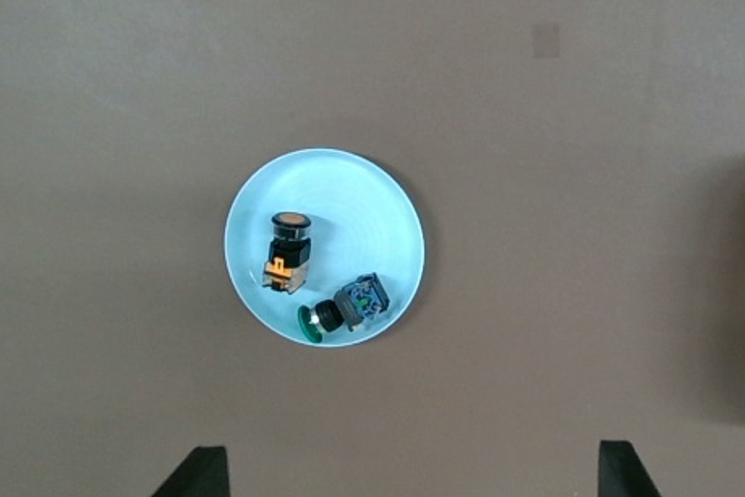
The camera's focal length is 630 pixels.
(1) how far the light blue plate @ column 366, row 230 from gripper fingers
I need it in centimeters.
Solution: 42.6
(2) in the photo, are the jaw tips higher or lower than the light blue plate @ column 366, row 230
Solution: lower
